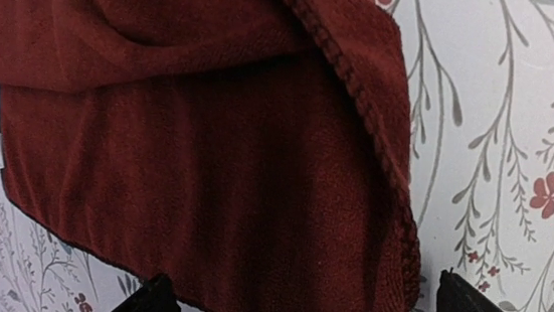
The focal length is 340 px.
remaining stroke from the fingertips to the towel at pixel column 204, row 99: 51mm
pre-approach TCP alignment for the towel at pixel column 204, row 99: 37mm left, 42mm up
